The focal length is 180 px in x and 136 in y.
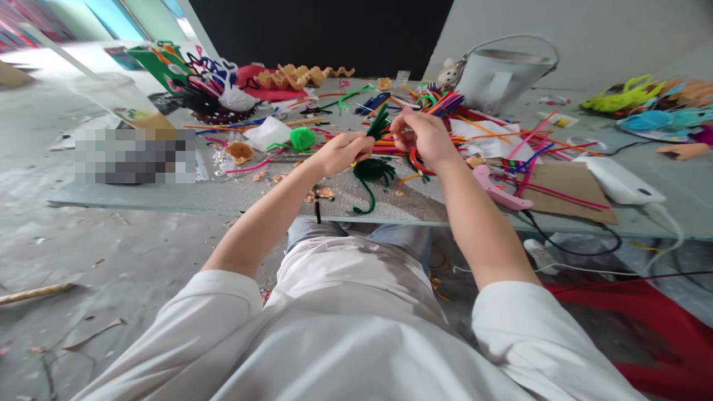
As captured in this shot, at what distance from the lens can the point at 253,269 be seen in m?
0.256

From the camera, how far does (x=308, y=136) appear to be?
1.272 ft

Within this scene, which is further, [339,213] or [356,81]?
[356,81]

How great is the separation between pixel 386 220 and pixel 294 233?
0.377 m

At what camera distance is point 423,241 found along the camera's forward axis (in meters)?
0.557

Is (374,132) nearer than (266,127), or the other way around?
(374,132)

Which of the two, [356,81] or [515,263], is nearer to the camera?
[515,263]

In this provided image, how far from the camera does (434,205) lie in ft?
1.075

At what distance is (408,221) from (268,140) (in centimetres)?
39.4

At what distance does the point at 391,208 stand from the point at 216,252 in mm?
278

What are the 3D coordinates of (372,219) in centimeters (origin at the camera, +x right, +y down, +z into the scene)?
(4.2, 4.0, 30.2)

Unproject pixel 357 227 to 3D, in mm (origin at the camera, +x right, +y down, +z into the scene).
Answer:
(64, 226, 1188)

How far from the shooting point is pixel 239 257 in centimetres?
24.1

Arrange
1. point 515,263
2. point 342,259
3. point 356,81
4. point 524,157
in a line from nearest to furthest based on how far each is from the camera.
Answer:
point 515,263, point 342,259, point 524,157, point 356,81

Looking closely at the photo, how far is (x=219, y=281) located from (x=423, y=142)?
348mm

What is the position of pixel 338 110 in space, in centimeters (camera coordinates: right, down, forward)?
(-3.0, -37.8, 54.6)

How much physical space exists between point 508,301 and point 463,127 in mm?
512

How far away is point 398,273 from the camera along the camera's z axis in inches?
14.52

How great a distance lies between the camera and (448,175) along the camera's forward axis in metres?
0.259

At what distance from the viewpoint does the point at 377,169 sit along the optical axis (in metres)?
0.314

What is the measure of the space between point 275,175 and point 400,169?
264mm

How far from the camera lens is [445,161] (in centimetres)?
25.0

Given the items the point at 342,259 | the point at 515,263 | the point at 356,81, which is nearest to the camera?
the point at 515,263
